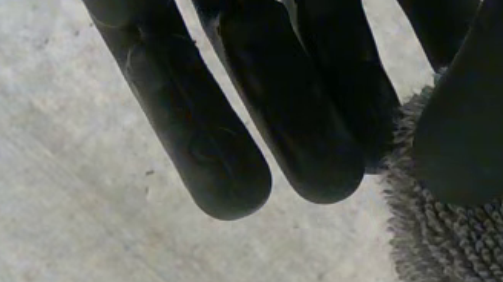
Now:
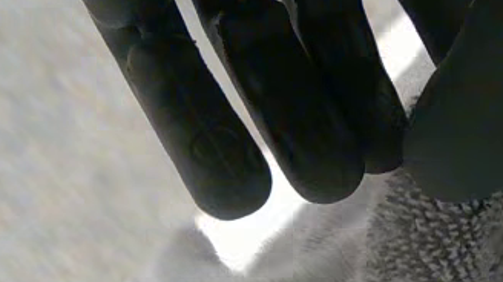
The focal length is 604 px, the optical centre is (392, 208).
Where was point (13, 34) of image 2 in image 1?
out of view
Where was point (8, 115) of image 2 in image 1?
out of view
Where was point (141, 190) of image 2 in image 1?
out of view
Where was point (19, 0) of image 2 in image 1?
out of view
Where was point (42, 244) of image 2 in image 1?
out of view
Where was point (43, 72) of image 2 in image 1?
out of view
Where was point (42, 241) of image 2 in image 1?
out of view
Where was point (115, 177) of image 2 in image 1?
out of view
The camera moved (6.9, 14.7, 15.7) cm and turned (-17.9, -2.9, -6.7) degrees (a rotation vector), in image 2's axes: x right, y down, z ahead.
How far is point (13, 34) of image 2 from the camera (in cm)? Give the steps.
In image 1: out of view, so can't triangulate
Depth by eye ≈ 58.7 cm
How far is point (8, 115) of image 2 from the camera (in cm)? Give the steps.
In image 1: out of view, so can't triangulate
Depth by eye ≈ 59.5 cm
